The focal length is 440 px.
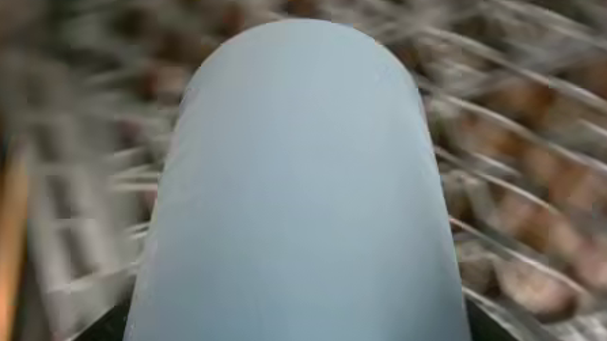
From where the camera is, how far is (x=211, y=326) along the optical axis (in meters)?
0.063

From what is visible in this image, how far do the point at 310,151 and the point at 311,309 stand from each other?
2.6cm

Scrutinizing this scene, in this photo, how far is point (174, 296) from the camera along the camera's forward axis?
0.069 metres

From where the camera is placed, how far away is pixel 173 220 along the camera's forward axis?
79mm

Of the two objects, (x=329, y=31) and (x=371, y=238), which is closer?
(x=371, y=238)

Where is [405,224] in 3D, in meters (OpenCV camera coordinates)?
(0.017, 0.009, 0.077)

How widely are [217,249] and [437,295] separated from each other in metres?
0.037

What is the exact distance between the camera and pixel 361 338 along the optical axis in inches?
2.50

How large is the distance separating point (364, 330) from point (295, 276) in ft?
0.041

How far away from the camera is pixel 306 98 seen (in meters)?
0.083

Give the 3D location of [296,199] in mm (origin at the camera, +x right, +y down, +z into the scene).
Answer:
(-1, 5, 72)

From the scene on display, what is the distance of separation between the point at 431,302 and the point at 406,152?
0.028 metres

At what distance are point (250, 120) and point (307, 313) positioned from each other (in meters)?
0.036

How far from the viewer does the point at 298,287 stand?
0.065 metres

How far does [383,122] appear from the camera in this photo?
8.7cm

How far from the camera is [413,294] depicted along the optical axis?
0.071 m

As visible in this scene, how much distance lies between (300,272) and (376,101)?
0.040m

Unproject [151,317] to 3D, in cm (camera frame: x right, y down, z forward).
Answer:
(-2.4, 2.3, 6.9)

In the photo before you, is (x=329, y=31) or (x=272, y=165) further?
(x=329, y=31)

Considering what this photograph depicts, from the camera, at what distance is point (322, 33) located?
9.5 cm
